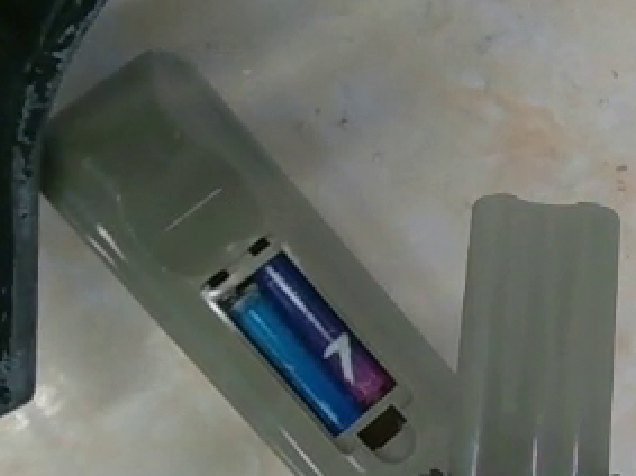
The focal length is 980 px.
For the surface at 434,28 and the surface at 16,243, whose distance to the camera is larger? surface at 434,28
Give me the direct distance from the surface at 16,243 to the surface at 434,28. [centimetres] Round it. Leave out the unit. 15
From the surface at 560,21, how far is the surface at 632,391 (centimetres)? Round it. Leave out the unit. 11
